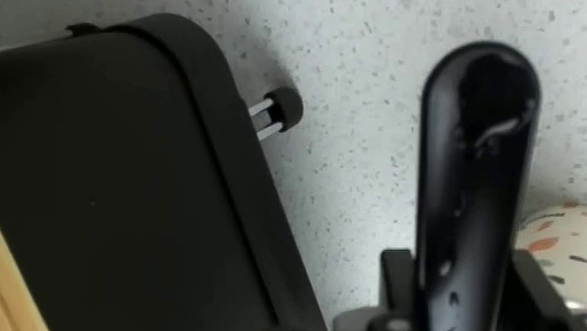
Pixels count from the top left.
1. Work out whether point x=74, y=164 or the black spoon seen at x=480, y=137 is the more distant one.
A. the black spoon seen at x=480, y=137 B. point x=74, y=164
B.
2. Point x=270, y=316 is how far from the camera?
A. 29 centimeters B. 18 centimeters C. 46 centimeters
A.
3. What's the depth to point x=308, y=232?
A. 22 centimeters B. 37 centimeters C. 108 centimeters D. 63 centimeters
B.
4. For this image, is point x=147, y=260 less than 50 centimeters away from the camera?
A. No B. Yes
B.
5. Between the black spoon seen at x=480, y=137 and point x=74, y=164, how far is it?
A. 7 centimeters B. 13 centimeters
B.
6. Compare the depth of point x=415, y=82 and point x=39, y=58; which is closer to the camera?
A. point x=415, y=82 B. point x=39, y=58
B.
